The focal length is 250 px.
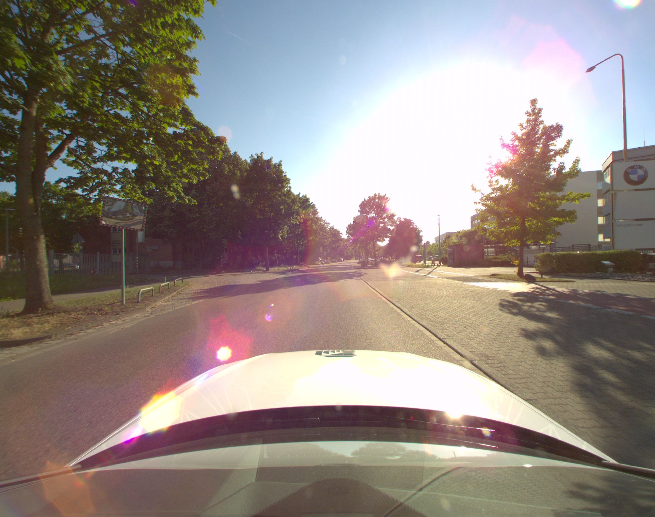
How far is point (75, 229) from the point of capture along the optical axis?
121 ft

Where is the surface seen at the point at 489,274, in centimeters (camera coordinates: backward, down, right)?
(-1622, 115, 1043)

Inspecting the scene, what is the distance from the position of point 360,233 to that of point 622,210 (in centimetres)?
2465

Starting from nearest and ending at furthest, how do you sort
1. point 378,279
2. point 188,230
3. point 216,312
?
1. point 216,312
2. point 378,279
3. point 188,230

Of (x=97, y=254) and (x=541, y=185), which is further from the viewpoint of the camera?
(x=97, y=254)

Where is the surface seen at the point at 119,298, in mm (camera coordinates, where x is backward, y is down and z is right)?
(-9543, 1600, -8285)

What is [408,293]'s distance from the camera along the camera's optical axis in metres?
10.2

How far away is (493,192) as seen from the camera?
14966mm

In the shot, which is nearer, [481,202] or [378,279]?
[481,202]

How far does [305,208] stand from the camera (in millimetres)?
42393

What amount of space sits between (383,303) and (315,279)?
35.6 feet

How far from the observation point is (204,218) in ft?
89.8

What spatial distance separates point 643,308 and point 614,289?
13.3 ft

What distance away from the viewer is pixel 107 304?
8335 millimetres

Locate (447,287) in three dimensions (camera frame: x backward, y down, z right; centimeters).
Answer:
(-1156, 141, 545)

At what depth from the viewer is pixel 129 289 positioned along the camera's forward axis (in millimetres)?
11703

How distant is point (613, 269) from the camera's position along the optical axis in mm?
14767

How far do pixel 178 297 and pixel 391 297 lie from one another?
9.07 meters

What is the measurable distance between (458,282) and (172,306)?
529 inches

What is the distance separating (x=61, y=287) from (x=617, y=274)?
28831mm

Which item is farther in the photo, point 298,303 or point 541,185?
point 541,185

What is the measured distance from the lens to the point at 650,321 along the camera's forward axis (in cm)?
497

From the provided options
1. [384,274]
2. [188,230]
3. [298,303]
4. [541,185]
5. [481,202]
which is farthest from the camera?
[188,230]
